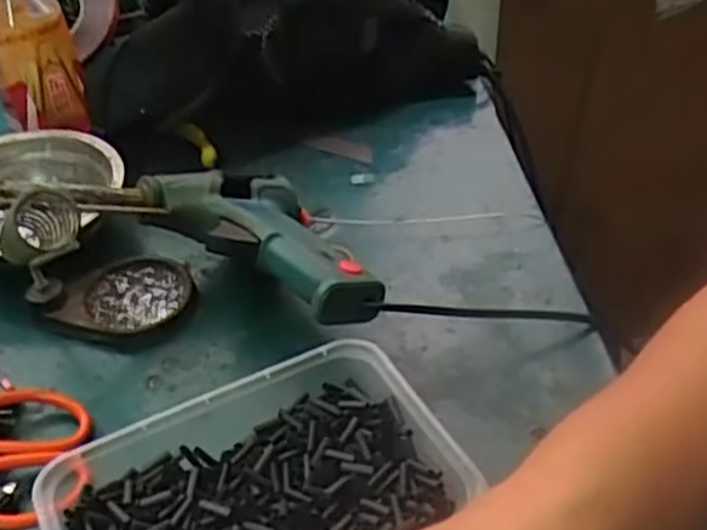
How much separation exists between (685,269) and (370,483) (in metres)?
0.816

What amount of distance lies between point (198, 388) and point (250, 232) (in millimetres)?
88

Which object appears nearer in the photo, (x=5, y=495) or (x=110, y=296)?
(x=5, y=495)

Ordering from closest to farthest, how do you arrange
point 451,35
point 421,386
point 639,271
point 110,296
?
point 421,386 → point 110,296 → point 451,35 → point 639,271

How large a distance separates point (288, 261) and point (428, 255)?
104mm

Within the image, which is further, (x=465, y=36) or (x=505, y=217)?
(x=465, y=36)

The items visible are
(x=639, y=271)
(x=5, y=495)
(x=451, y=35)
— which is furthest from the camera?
(x=639, y=271)

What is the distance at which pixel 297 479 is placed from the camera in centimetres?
34.0

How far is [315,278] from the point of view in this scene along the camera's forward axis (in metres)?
0.388

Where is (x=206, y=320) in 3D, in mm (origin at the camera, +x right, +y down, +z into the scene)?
(-83, 32, 437)

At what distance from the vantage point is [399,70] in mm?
569

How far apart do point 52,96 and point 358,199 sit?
23.1cm

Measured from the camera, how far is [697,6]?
0.778m

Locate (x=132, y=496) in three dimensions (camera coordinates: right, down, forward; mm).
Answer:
(-95, 100, 325)

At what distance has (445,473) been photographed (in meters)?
0.322

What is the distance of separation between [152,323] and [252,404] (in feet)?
0.341

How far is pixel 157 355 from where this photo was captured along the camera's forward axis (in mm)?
417

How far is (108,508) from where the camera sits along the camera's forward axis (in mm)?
319

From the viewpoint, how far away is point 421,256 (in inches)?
18.50

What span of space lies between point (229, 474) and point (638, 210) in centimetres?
75.8

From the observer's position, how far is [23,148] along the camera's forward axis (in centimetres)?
51.1

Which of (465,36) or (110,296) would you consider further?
(465,36)

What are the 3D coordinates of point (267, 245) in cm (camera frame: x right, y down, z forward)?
(-4.6, -1.0, 41.0)
